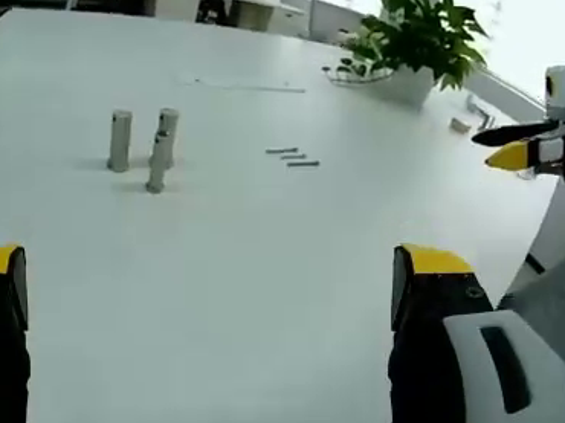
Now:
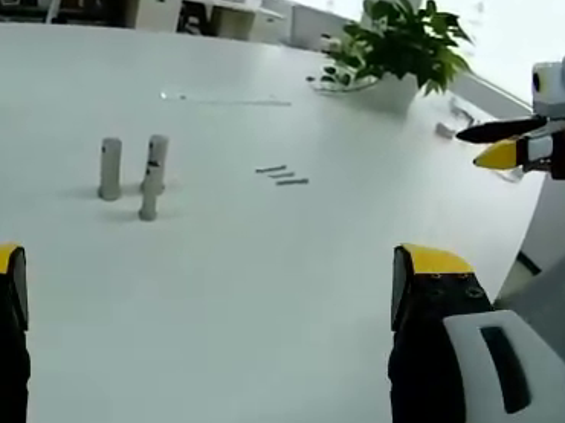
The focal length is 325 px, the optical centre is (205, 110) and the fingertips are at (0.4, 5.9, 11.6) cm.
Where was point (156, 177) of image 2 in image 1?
[165, 150]
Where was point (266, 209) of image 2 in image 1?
[276, 190]
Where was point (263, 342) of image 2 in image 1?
[264, 320]
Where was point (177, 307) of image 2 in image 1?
[180, 278]
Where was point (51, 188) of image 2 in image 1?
[59, 161]
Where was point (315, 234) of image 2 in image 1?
[324, 216]
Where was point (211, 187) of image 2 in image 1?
[221, 164]
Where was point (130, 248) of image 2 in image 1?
[137, 219]
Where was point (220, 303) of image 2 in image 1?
[223, 276]
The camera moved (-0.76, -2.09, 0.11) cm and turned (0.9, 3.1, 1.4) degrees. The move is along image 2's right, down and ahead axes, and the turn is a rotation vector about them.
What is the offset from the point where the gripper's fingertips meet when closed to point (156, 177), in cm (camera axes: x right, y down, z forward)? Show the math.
Match in image 1: (165, 150)
Lens distortion: too large to triangulate
Estimated depth ≈ 28.8 cm
Right of the camera ≈ -4.4 cm
Down from the camera ≈ 6.1 cm
Offset = (right, down, depth) − fingertips = (-4.4, 6.1, 28.8) − (0.4, 5.9, 11.6) = (-4.8, 0.2, 17.2) cm
Between the fingers? no
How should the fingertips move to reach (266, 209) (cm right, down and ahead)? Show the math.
Match in image 1: (276, 190)
Lens distortion: too large to triangulate
Estimated depth ≈ 35.7 cm
Right of the camera ≈ 7.0 cm
Down from the camera ≈ 11.4 cm
Offset = (right, down, depth) − fingertips = (7.0, 11.4, 35.7) − (0.4, 5.9, 11.6) = (6.6, 5.5, 24.1) cm
Between the fingers? no
